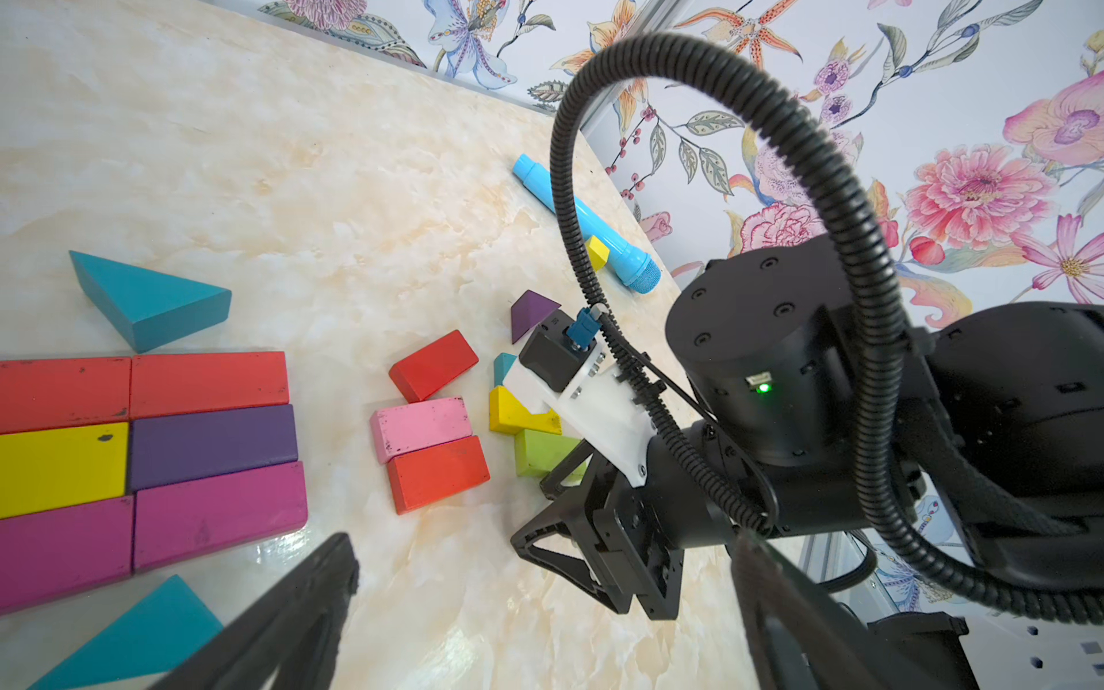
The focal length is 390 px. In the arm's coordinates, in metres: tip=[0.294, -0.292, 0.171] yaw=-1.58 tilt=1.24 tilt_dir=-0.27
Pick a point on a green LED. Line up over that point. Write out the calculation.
Green LED: pixel (763, 388)
Going straight down, the gripper lands at: (356, 615)
Gap right in the image ≈ 0.059 m
Gap up in the image ≈ 0.048 m
Image right, in the arm's axes = (cos(yaw), sin(yaw)) = (cos(-1.58), sin(-1.58)) = (-0.009, -1.000)
Image up, in the arm's axes = (-sin(yaw), cos(yaw)) = (1.000, -0.009)
Move = gap right × image right + gap up × image up = 0.059 × (-0.009, -1.000) + 0.048 × (1.000, -0.009) = (0.047, -0.059) m
Target = tip + move = (0.294, -0.292) + (0.047, -0.059) = (0.341, -0.351) m
Length of the move = √(0.047² + (-0.059)²) = 0.075 m
Lined up before the move (within 0.02 m)? 0.075 ≥ 0.02, so no
